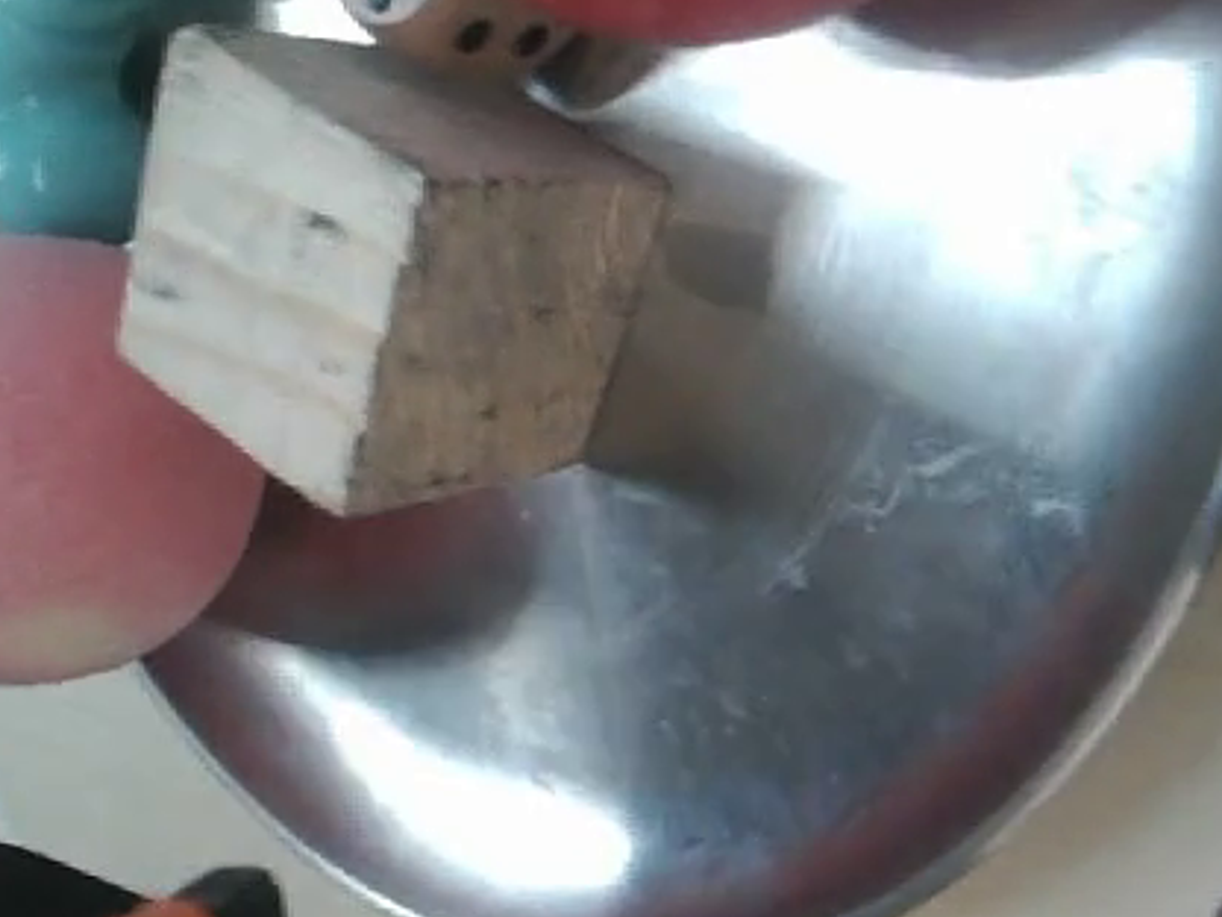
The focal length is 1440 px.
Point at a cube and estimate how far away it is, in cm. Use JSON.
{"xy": [377, 271], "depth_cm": 18.7}
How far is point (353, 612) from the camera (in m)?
0.278
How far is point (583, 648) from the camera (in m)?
0.250
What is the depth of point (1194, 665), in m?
0.191
